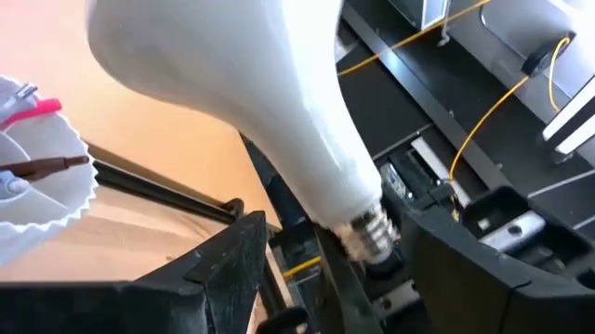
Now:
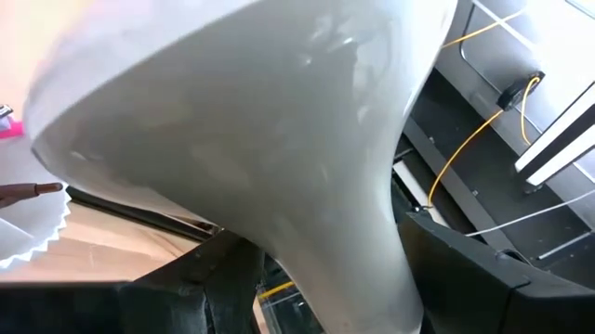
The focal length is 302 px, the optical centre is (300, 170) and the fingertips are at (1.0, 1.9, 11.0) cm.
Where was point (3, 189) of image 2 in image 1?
[34, 164]
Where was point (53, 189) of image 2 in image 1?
[81, 162]
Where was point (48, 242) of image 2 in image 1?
[81, 211]
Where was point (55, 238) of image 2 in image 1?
[87, 207]
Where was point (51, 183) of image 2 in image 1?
[79, 156]
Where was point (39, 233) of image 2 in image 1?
[72, 203]
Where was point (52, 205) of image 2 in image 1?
[82, 177]
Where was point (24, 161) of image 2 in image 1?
[53, 138]
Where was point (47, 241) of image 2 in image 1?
[80, 210]
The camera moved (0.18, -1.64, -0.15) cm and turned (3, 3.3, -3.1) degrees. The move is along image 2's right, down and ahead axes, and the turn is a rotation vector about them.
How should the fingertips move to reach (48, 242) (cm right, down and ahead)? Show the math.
Match in image 1: (81, 211)
Lens distortion: small
Corrected for the turn = (81, 211) rotated by (-3, -3.3, 3.1) degrees = (49, 216)
Shift in y = 216 - 242 = -26 px
Pixels from centre = 216 - 170 = 46 px
Depth = (focal length * move down - pixels from centre * move ahead) / shift = (302 * (-1.64) - 46 * (-0.15)) / (-26) = (-495.28 - (-6.9)) / (-26) = -488.38 / (-26) = 18.8 cm
Right of the camera ~ -15.9 cm
Down from the camera ~ 4.6 cm
Offset = (right, down, depth) - fingertips = (-15.9, 4.6, 18.8) - (1.0, 1.9, 11.0) = (-16.9, 2.7, 7.8) cm
Between the fingers? no
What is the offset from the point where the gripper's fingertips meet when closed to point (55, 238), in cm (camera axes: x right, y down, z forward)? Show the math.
Match in image 1: (87, 207)
Lens distortion: small
Corrected for the turn = (87, 207) rotated by (-3, -3.3, 3.1) degrees = (56, 212)
Shift in y = 212 - 238 = -26 px
Pixels from centre = 212 - 170 = 42 px
Depth = (focal length * move down - pixels from centre * move ahead) / shift = (302 * (-1.64) - 42 * (-0.15)) / (-26) = (-495.28 - (-6.3)) / (-26) = -488.98 / (-26) = 18.8 cm
Right of the camera ~ -15.5 cm
Down from the camera ~ 4.3 cm
Offset = (right, down, depth) - fingertips = (-15.5, 4.3, 18.8) - (1.0, 1.9, 11.0) = (-16.5, 2.4, 7.8) cm
Between the fingers? no
